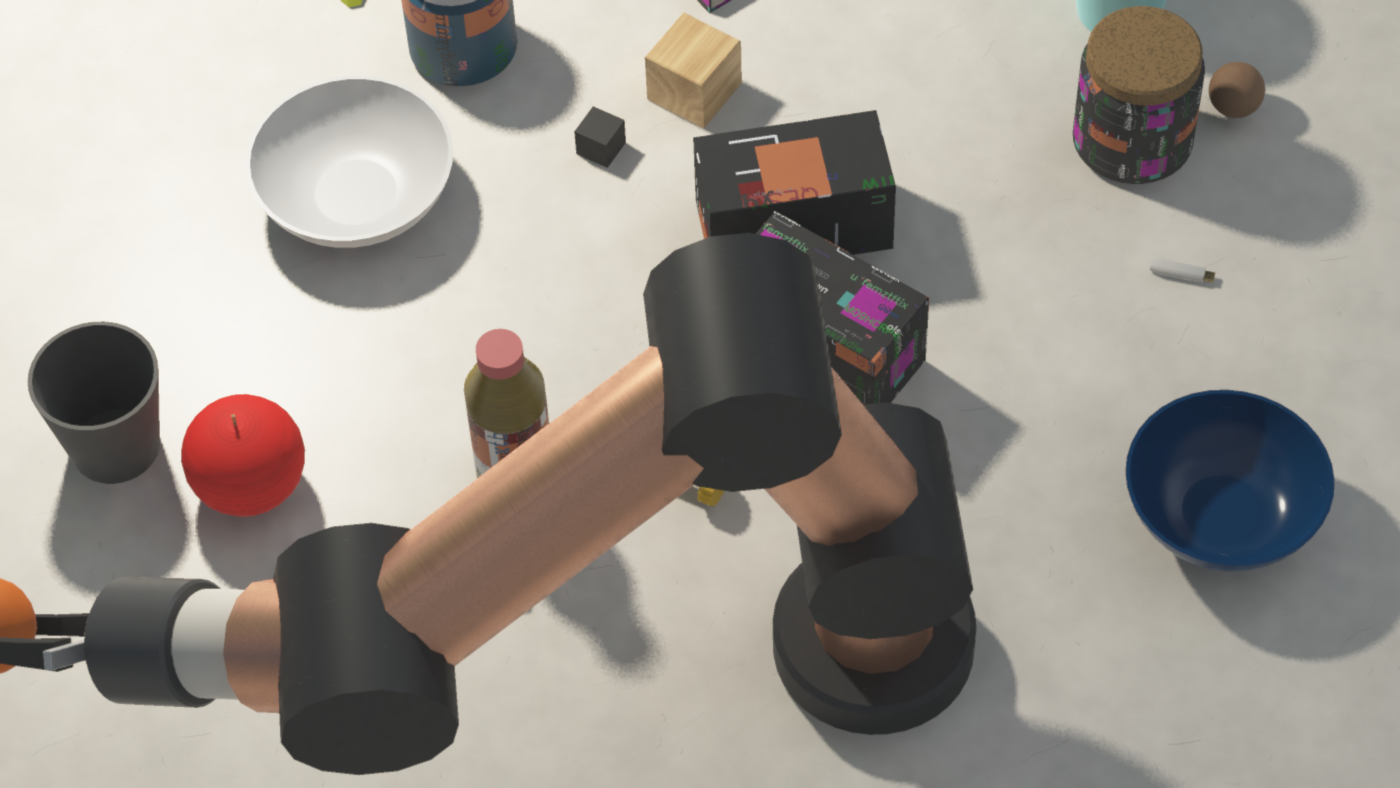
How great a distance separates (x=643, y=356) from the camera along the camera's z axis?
1.82 meters

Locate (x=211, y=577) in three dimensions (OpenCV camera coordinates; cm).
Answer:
(-31.9, 12.0, 215.9)

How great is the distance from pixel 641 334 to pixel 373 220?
0.21 metres

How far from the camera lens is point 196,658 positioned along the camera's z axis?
6.139ft

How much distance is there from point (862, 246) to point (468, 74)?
31.6 cm

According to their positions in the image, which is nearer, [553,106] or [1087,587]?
[1087,587]

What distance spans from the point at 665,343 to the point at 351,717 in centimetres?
26.7

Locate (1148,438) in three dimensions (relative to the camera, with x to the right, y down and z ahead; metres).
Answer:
(0.293, 0.029, 2.159)

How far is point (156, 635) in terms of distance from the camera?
73.92 inches

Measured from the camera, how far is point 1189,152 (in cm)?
231.7

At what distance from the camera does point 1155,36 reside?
2.26 metres

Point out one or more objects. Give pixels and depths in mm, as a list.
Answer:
- bottle (502, 398): 2090 mm
- cup (100, 398): 2218 mm

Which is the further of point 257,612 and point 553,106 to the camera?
point 553,106

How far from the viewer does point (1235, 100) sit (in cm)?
232.0

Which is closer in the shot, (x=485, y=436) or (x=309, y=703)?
(x=309, y=703)

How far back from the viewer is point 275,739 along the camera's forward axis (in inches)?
82.36

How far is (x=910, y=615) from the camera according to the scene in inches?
77.92

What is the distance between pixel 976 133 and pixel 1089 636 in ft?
1.35
